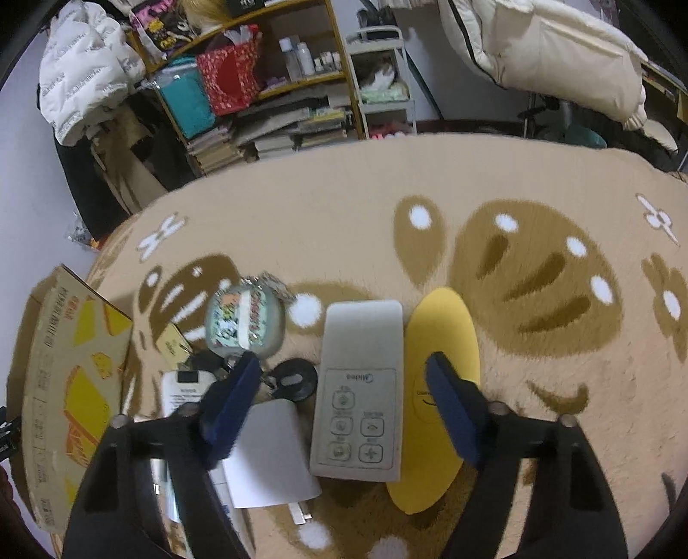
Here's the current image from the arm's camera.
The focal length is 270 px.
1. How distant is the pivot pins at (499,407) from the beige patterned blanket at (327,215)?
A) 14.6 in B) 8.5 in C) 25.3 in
B
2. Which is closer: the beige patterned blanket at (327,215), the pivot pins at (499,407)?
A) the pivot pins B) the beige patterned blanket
A
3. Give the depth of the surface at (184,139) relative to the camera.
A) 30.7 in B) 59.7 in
A
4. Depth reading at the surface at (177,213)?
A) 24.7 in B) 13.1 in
B
